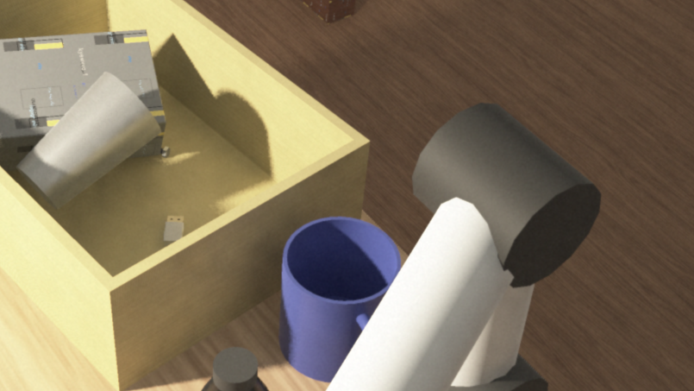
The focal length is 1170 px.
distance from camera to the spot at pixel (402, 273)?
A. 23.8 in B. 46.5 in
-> A. 23.8 in
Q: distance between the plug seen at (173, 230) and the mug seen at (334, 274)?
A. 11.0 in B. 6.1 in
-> B. 6.1 in
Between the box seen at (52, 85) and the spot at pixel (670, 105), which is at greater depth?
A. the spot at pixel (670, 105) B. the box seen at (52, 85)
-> A. the spot at pixel (670, 105)
